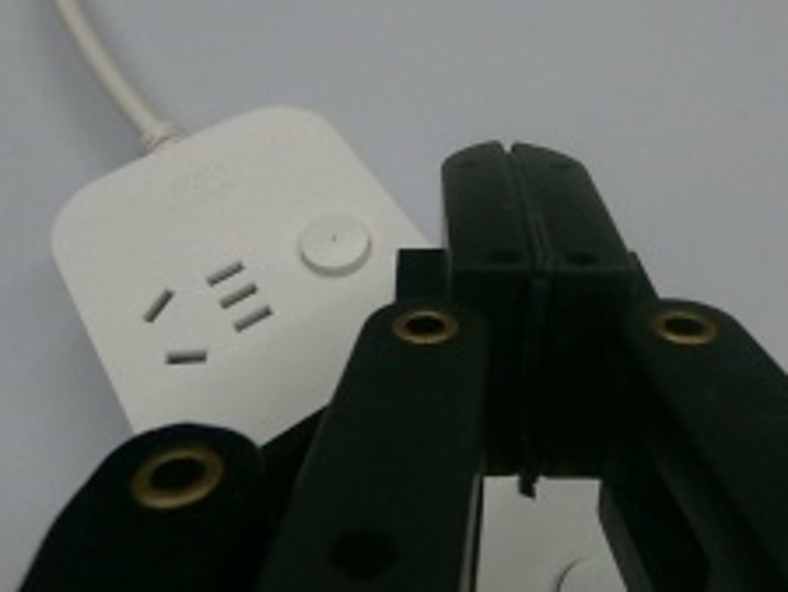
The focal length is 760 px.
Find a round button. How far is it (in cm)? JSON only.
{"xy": [334, 239], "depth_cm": 15.9}
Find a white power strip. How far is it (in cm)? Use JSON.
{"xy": [225, 243], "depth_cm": 16.1}
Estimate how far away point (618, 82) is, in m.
0.237
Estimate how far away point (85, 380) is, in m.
0.178
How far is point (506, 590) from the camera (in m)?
0.121
